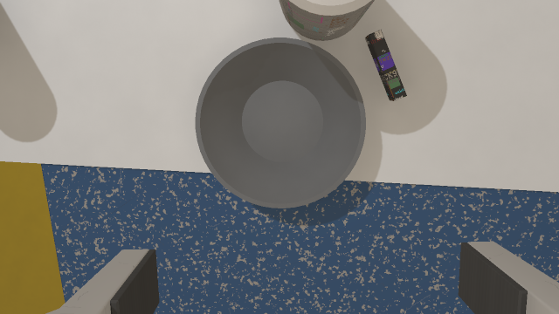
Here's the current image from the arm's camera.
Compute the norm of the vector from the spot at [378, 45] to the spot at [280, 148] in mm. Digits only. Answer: 110
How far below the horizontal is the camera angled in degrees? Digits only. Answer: 80
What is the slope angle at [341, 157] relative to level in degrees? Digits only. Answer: 54
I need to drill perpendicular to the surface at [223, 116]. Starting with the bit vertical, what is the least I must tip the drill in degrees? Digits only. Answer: 51
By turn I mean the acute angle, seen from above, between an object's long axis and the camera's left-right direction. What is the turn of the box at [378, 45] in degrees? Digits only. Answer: 67
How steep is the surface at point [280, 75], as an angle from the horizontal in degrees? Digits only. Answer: 50
